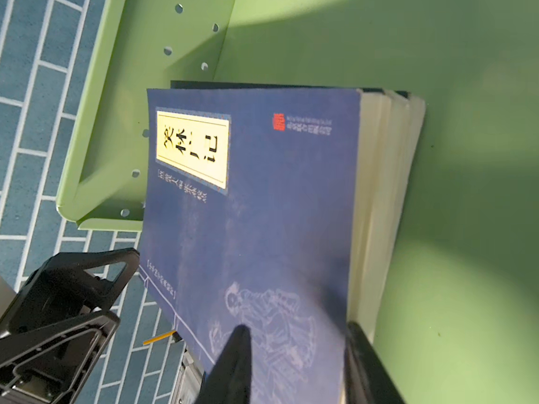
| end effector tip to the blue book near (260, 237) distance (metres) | 0.04 |
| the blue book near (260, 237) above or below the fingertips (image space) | above |
